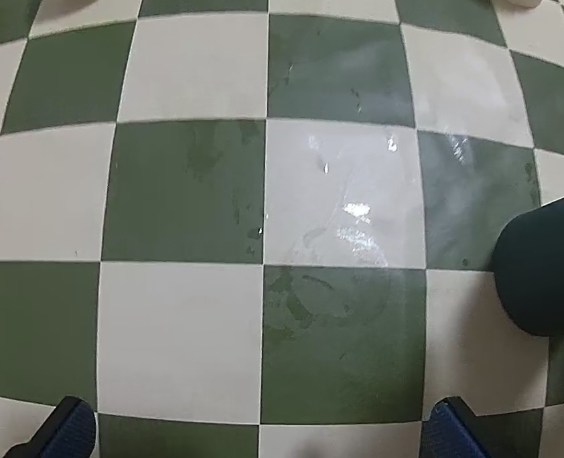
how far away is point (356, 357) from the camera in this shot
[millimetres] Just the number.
183
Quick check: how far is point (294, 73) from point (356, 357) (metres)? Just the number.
0.151
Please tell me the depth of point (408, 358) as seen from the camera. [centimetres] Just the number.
18.4
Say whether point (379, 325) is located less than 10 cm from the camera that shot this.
no
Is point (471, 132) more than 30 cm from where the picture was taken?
no
